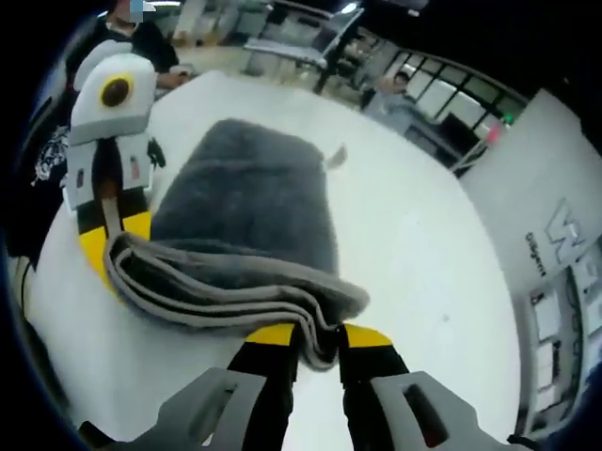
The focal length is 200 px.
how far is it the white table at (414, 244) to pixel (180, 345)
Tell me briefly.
Looks like 14.4 inches.
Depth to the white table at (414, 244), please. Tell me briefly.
Estimated at 12.8 inches.
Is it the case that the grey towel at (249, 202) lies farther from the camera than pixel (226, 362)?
yes
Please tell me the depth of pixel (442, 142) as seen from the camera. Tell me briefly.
Somewhere near 79.6 inches.
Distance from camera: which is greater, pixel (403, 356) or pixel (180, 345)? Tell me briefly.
Pixel (403, 356) is farther.
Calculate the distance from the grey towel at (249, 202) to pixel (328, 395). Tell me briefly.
About 8.4 inches, straight-line.
